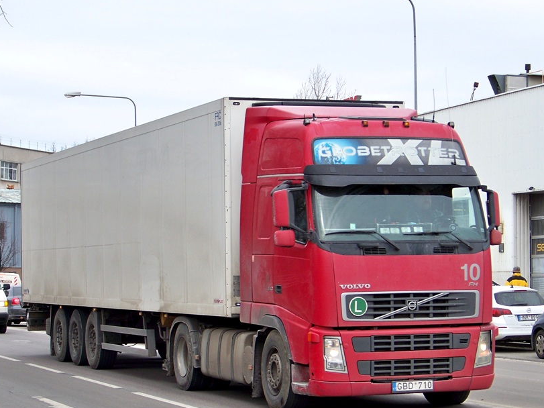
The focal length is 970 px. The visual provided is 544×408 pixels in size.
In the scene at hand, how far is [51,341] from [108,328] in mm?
3774

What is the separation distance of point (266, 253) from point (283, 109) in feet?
5.84

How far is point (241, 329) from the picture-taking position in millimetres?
12218

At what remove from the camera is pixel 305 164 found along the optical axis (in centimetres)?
1076

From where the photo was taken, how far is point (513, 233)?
3311 centimetres

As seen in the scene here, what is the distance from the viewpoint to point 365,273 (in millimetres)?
10238

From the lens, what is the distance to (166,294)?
1403cm

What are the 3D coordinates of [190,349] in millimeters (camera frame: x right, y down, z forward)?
(-1116, 2006, 13349)

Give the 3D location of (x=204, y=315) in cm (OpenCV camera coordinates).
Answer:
(-90, 151, 1308)

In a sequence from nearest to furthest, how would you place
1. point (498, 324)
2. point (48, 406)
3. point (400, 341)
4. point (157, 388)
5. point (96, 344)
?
1. point (400, 341)
2. point (48, 406)
3. point (157, 388)
4. point (96, 344)
5. point (498, 324)

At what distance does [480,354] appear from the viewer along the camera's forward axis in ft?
35.2

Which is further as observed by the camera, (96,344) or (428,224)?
(96,344)

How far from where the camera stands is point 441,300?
10.5 metres

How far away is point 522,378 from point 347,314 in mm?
6816

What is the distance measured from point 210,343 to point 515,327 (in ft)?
37.5

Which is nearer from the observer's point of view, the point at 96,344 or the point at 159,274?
the point at 159,274

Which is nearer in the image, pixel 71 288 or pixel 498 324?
pixel 71 288

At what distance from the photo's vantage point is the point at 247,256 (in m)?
11.8

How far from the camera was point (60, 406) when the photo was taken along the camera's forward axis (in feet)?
40.0

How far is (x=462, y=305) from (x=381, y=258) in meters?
1.10

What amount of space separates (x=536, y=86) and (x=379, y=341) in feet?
77.8

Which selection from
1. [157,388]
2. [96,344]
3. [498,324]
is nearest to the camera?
[157,388]

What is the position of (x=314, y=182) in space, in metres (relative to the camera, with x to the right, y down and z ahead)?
(0.46, -0.24, 10.48)
